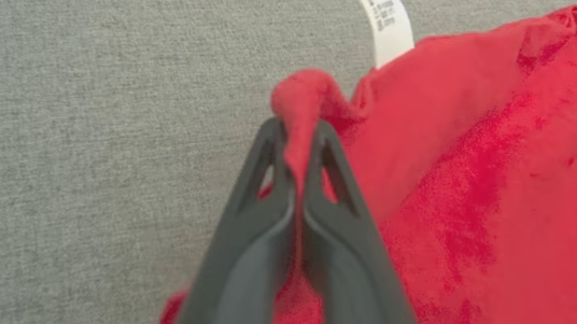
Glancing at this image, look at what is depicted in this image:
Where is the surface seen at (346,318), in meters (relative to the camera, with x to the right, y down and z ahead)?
(0.007, 0.020, 0.069)

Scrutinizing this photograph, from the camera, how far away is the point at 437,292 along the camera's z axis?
18.2 centimetres

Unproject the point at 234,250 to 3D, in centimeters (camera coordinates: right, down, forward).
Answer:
(-0.7, 1.2, 7.4)

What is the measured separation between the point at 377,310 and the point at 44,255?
0.121 metres

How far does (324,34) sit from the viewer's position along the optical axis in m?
0.230

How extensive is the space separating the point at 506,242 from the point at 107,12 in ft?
0.585

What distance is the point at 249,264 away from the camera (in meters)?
0.073

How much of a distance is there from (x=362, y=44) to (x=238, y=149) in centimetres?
8.2

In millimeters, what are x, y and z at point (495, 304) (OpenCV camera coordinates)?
(71, 48, 186)

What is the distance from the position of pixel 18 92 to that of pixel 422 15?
18.3 centimetres

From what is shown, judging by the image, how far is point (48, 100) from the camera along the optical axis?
181 millimetres

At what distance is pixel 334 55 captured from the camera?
0.225 meters

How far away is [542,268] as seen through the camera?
0.649ft

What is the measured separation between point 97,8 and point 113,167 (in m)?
0.075

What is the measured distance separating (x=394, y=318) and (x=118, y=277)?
0.112m

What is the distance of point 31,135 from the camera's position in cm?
17.3

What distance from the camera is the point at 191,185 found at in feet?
0.585

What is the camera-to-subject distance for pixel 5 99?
6.99 inches
